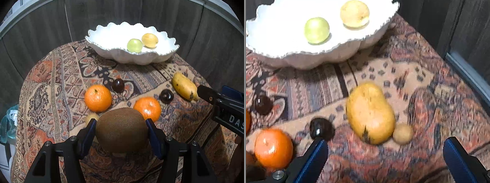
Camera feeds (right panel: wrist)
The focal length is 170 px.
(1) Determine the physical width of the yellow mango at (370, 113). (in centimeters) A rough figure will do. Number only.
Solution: 5
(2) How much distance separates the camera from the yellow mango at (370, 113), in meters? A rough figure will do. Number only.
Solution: 0.17
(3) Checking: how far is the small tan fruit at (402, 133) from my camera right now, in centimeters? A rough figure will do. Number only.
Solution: 18
